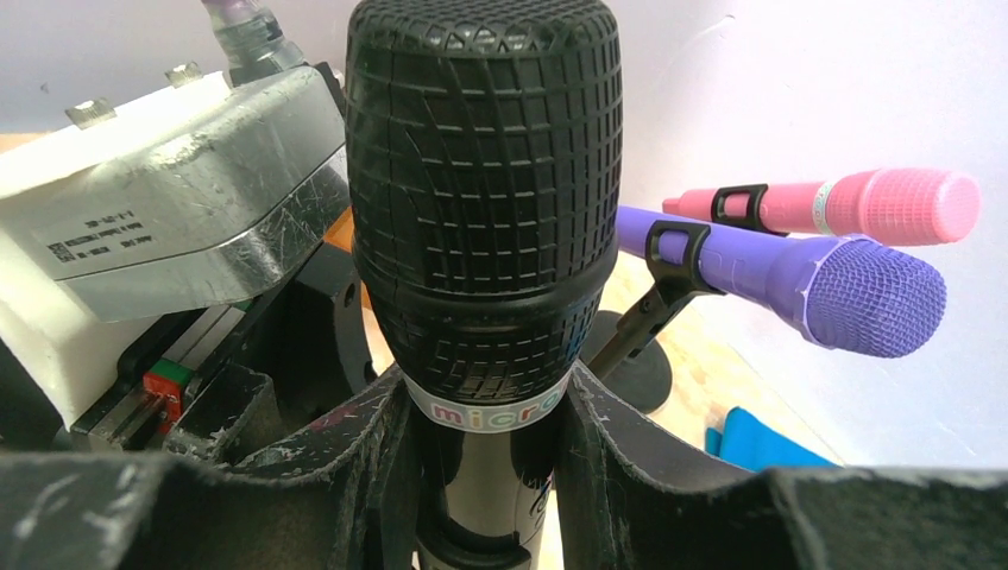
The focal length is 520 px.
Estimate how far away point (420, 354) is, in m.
0.090
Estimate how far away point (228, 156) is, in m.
0.068
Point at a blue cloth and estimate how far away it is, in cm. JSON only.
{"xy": [750, 445], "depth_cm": 45.1}
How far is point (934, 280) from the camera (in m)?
0.190
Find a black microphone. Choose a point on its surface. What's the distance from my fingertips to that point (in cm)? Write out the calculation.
Where the fingertips would meet: pixel (490, 359), depth ~ 14.9 cm
Black microphone: pixel (484, 89), depth ~ 6.5 cm
Ahead = object depth - fingertip depth = 6.5 - 14.9 = -8.4 cm
Right of the fingertips ~ 0.1 cm
Down from the fingertips ~ -4.6 cm
Straight-line distance = sqrt(ahead**2 + right**2 + down**2) = sqrt((-8.4)**2 + 0.1**2 + (-4.6)**2) = 9.6 cm
